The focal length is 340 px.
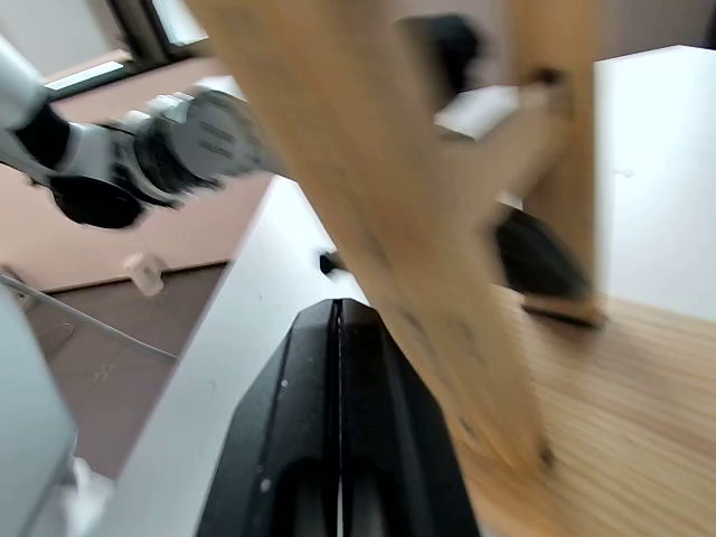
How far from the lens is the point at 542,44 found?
126 millimetres

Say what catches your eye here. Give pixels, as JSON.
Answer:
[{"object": "leg", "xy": [380, 203]}]

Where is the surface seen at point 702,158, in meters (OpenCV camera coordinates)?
(0.338, -0.123, 0.318)

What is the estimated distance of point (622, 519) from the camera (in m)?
0.130

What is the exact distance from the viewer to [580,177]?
0.153 m

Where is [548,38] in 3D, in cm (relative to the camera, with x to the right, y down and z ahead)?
(7.4, -9.2, 12.5)

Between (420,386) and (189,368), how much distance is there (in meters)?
0.244

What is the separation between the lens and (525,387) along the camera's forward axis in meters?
0.131

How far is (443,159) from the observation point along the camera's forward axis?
0.277 ft

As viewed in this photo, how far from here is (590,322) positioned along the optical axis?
0.653ft

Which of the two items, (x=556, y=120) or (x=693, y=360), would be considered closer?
(x=556, y=120)

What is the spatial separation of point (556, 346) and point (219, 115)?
248mm

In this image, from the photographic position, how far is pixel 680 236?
244 millimetres

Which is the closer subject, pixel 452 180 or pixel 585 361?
pixel 452 180

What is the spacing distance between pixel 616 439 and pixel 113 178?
371 millimetres

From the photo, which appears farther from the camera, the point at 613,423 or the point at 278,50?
the point at 613,423

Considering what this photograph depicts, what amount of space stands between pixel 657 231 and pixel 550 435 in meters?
0.199

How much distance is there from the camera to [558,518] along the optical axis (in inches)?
5.39
